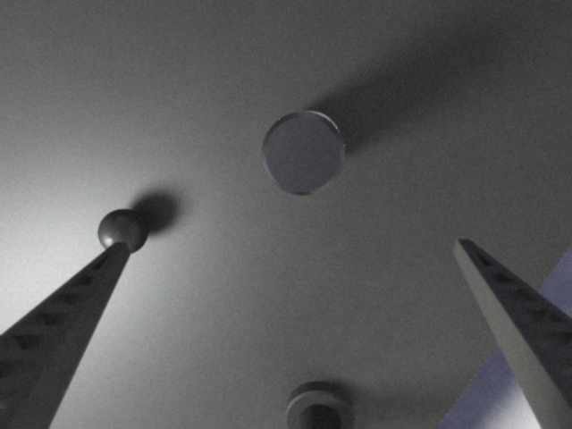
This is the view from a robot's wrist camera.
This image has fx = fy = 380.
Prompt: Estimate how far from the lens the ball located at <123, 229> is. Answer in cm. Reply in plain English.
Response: Depth: 41.1 cm.

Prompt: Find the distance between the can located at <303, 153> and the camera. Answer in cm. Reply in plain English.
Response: 29.6 cm, roughly.

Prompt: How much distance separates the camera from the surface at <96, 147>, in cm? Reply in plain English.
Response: Close to 44.0 cm.

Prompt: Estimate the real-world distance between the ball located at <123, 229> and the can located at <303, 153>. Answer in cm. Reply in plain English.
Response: The distance is about 23.0 cm.

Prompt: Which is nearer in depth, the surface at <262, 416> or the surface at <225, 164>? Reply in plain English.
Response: The surface at <225, 164>, I think.

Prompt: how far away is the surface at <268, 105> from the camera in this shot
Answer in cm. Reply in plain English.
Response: Somewhere near 40.8 cm.

